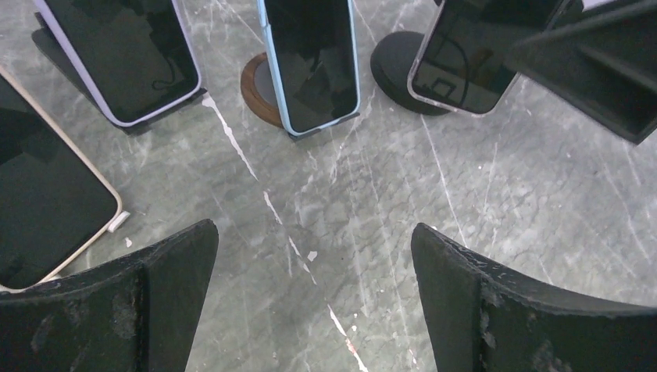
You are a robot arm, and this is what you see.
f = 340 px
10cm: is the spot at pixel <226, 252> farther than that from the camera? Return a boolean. true
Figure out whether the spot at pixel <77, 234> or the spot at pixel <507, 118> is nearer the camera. the spot at pixel <77, 234>
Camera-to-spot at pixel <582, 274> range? 31.8cm
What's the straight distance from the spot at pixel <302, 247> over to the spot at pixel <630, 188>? 40.2cm
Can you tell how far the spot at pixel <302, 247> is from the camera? 25.9cm
